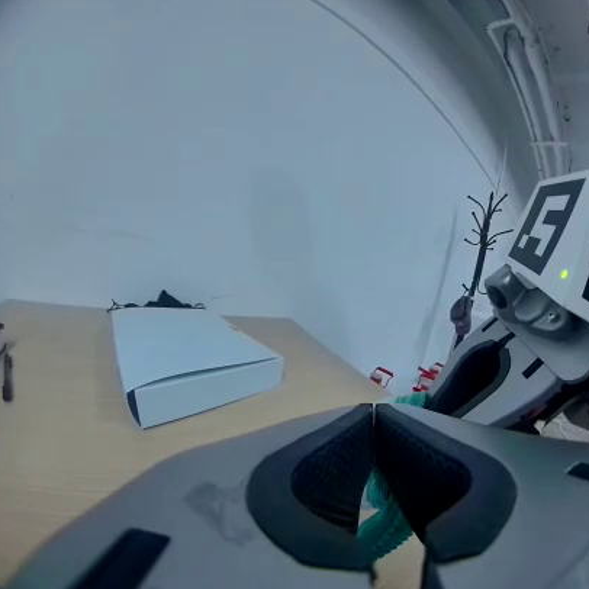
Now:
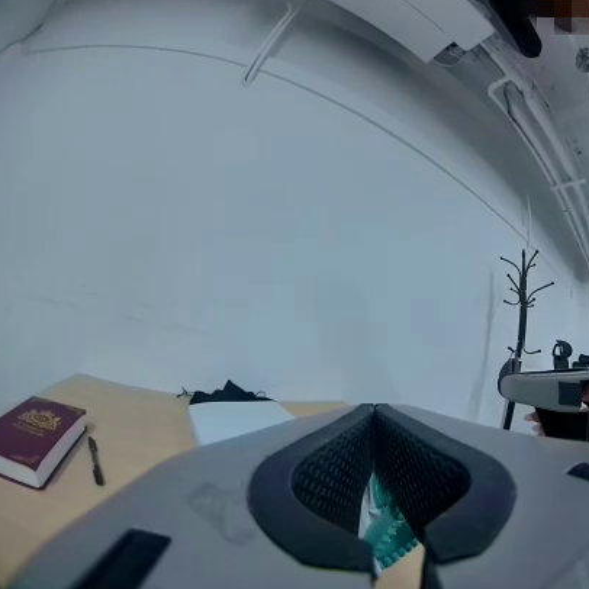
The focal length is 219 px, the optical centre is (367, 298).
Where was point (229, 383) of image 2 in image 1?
[164, 294]
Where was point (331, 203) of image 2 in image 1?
[292, 99]
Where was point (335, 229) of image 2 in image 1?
[293, 128]
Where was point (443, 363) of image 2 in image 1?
[397, 290]
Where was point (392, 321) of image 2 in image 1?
[348, 237]
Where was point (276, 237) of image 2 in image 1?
[223, 129]
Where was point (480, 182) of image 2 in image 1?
[460, 115]
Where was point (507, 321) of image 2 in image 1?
[464, 259]
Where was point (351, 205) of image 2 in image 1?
[315, 105]
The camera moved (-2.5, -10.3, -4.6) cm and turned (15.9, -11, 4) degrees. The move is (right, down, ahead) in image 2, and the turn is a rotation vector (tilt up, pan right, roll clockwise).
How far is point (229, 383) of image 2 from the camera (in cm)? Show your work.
Same point in image 1: (164, 294)
Lens distortion: too large to triangulate
Depth ≈ 63.5 cm
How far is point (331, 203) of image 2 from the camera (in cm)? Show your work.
Same point in image 1: (292, 99)
Lens distortion: too large to triangulate
Depth ≈ 85.3 cm
